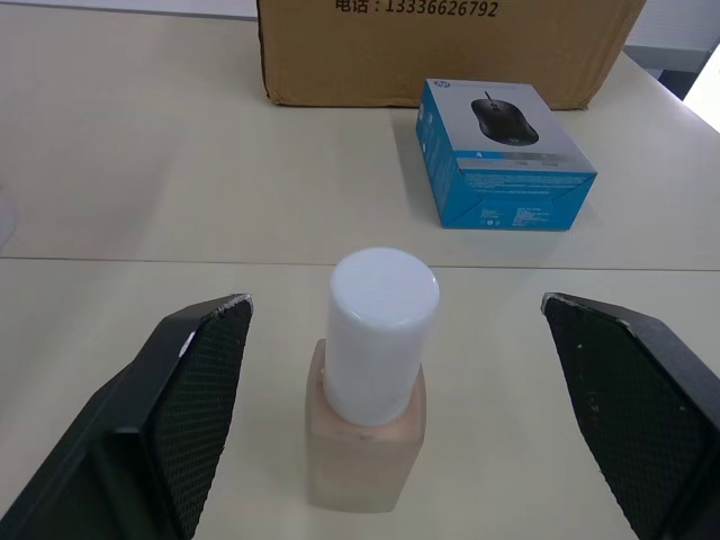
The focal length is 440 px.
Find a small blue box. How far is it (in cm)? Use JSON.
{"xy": [506, 168], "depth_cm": 25.1}
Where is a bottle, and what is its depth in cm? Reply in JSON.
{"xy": [366, 381], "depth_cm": 10.8}
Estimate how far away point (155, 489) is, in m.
0.060
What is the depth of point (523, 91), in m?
0.322
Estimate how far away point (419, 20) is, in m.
0.333
